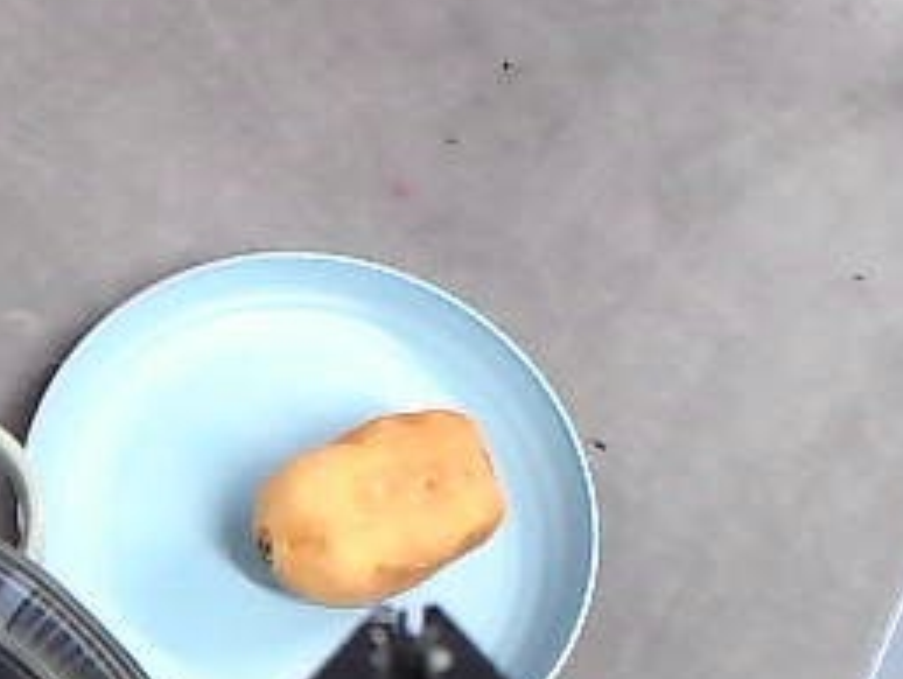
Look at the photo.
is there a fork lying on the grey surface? No, there's no fork in view.
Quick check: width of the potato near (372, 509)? 6 cm
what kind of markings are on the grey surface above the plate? It has a few small dark specks and a faint pinkish spot.
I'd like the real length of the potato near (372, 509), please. 9 cm
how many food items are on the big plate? Just one
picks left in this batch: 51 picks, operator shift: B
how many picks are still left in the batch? There are 51 picks left in this batch.
